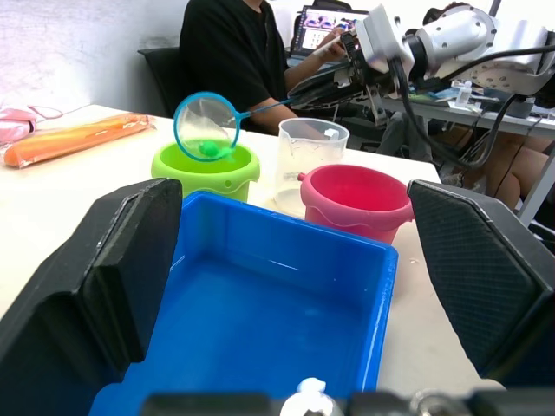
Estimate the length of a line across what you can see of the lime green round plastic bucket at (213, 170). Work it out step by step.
True span ≈ 10.9 cm
Edges: (152, 166), (259, 174)
Span in pixels = sqrt((259 - 152)^2 + (174 - 166)^2) = 107 px
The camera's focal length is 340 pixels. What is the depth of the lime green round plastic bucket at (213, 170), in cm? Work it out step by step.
Depth = focal length * true span / span in pixels = 340 * 10.9 / 107 = 34.6 cm
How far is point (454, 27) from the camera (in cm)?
31.6
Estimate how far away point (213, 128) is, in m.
0.40
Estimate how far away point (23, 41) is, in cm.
68.0
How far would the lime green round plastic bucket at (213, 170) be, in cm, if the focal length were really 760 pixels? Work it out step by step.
Depth = focal length * true span / span in pixels = 760 * 10.9 / 107 = 77.4 cm
